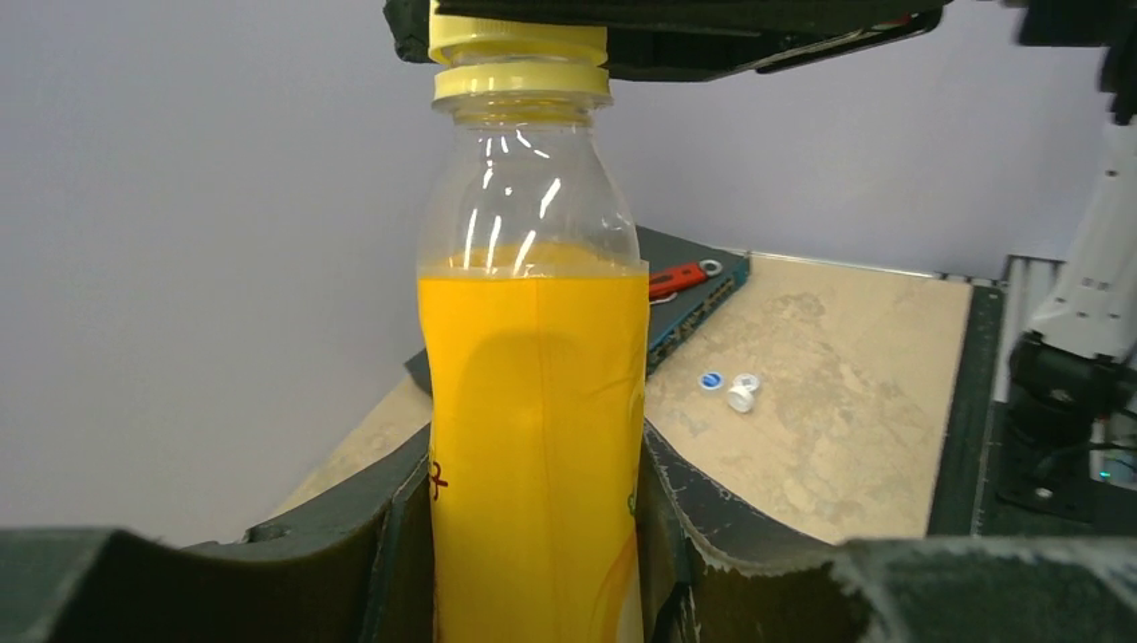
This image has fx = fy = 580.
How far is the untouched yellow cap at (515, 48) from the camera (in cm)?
9.6
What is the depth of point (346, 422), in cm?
82.2
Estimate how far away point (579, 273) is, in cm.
9.4
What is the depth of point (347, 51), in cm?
71.3
